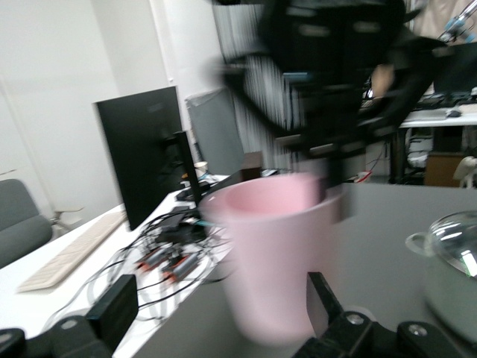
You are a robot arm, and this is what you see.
To aim at the pink cup at (276, 219), where should the TCP go, across and up or down? (Unit: cm) Answer in JSON. Use signs: + is right and down.
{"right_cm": 3.2, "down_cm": -3.8}

how far ahead of the gripper tips is the pink cup at (276, 219) along its axis
(Unit: cm) Answer in JSON.
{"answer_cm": 1.4}

